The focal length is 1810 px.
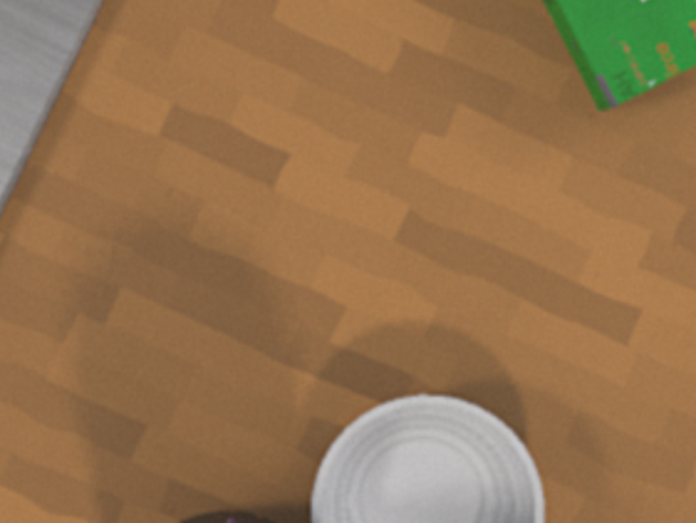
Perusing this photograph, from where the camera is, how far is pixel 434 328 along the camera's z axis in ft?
2.259

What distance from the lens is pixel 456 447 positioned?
0.685 m

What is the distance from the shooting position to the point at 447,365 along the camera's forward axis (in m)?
0.689

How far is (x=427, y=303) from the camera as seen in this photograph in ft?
2.257

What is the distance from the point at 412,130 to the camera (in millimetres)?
685
